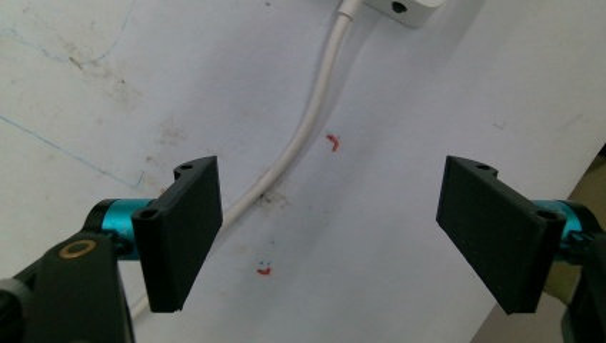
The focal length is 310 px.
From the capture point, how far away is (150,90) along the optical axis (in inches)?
7.77

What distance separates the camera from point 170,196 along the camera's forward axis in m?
0.077

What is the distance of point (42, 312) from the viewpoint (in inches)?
1.91

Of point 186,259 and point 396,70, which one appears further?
point 396,70

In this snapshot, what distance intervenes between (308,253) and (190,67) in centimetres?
14.0

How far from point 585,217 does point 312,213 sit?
13.9 centimetres

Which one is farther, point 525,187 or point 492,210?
point 525,187

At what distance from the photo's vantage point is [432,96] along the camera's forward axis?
7.43 inches

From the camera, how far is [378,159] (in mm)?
195

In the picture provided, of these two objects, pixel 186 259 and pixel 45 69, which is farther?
pixel 45 69

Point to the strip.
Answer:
[400,10]

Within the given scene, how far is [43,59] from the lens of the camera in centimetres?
19.9

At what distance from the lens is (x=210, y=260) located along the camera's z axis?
20.8 centimetres

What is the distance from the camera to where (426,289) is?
20.3 cm

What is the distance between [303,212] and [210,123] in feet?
0.269

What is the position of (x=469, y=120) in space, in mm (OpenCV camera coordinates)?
(102, -31, 189)

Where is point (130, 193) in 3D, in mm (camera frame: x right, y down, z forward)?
(-115, 15, 206)

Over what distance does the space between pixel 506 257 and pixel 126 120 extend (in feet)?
0.700
